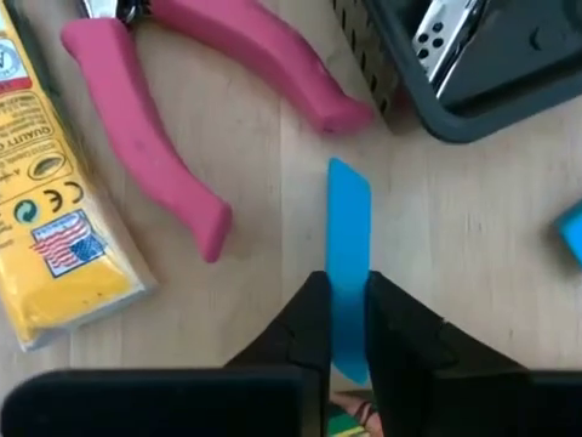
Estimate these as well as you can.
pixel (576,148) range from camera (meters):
0.13
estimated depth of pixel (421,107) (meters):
0.07
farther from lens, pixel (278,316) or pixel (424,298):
pixel (424,298)
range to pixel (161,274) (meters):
0.12
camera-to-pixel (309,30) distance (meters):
0.13
